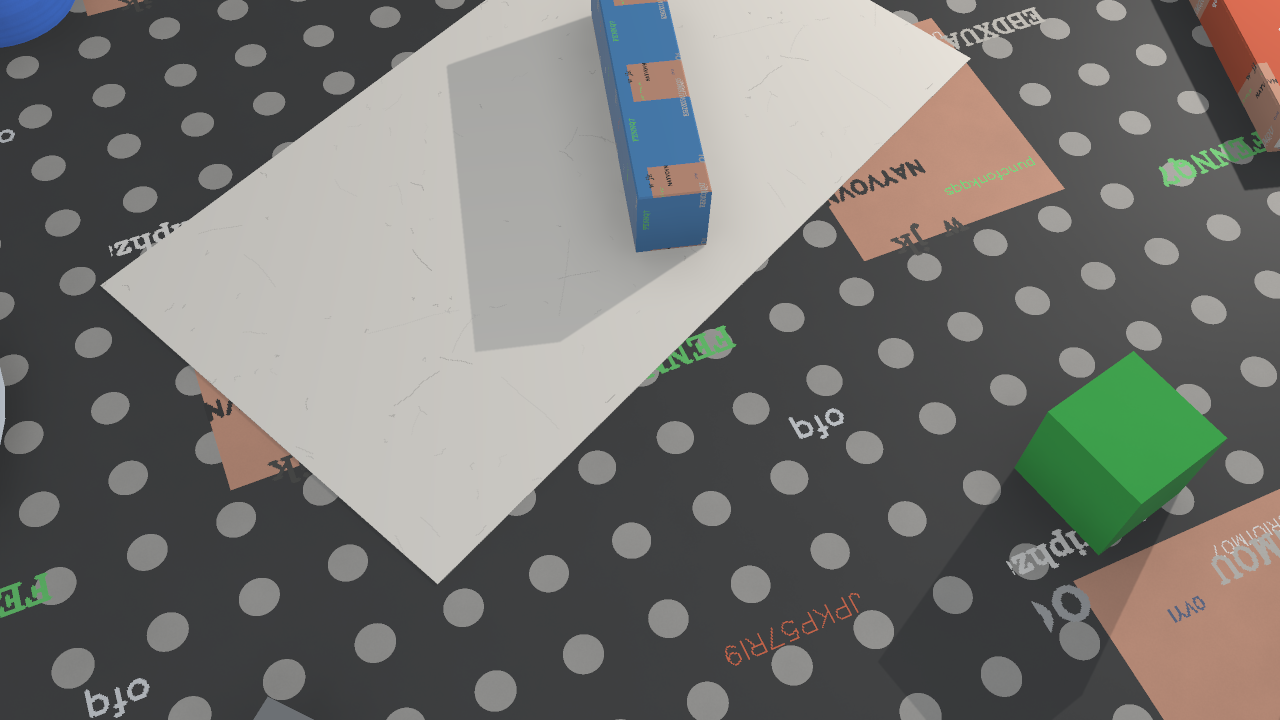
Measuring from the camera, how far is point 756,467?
60.9cm

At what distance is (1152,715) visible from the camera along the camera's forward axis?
1.804 ft

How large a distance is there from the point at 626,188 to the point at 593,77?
95 mm

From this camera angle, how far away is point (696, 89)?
73.7 centimetres

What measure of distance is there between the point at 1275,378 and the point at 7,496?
62.2cm

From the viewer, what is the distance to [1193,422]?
56.3 centimetres

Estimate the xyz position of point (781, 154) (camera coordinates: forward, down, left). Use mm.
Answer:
(712, -116, -80)

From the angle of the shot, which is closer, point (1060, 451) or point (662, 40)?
point (1060, 451)

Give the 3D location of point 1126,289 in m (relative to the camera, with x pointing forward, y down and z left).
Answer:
(0.669, -0.037, -0.257)

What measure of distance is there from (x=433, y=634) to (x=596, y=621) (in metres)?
0.07

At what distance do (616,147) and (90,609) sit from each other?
0.36 m

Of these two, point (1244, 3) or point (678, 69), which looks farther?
point (1244, 3)

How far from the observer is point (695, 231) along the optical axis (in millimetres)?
665

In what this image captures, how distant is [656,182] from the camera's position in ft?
2.10

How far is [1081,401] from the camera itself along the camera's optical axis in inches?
22.35

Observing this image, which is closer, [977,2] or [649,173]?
[649,173]

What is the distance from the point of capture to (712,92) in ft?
2.41
